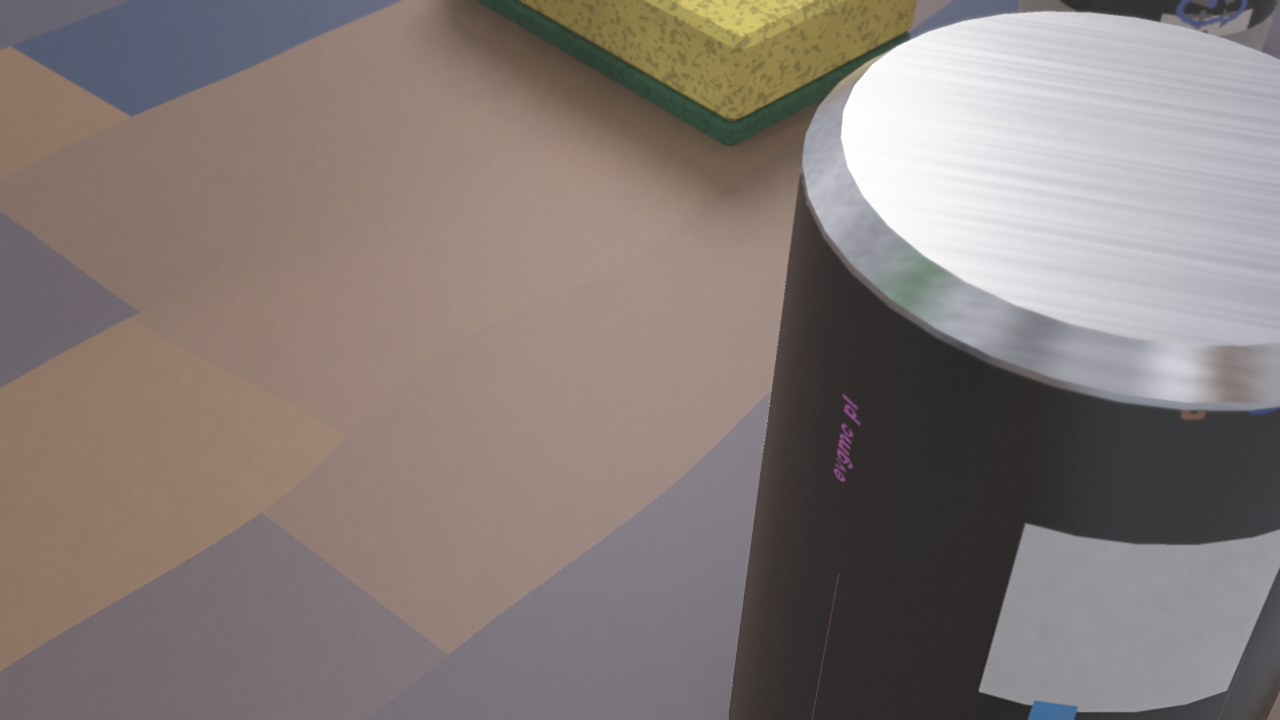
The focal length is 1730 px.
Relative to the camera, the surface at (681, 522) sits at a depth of 30.1 centimeters.
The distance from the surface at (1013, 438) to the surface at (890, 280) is 2.1 centimeters.
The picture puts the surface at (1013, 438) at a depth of 17.8 centimeters.
